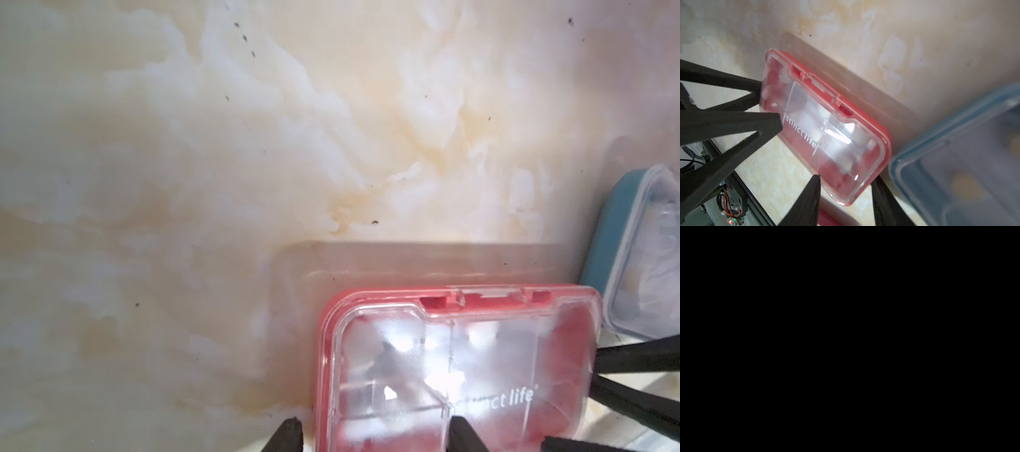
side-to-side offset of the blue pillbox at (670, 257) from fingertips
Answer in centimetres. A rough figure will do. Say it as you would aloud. Sixteen centimetres right.
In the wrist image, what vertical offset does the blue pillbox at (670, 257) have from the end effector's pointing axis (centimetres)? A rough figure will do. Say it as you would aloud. Two centimetres up.
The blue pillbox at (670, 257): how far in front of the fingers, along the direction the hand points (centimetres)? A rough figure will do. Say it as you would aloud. Eight centimetres.
